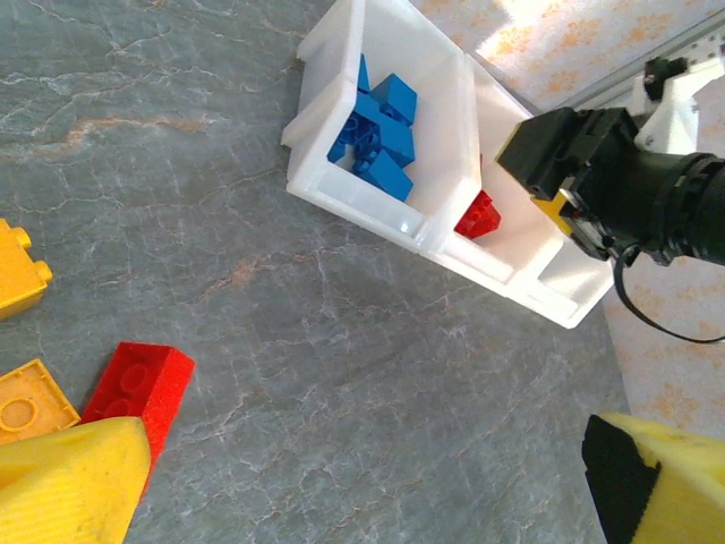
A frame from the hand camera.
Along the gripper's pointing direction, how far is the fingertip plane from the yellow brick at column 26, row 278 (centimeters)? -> 8.5 cm
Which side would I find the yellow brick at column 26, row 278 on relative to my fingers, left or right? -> Left
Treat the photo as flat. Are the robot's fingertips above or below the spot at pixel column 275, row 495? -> Above
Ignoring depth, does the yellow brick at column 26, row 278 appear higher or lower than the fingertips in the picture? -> Higher
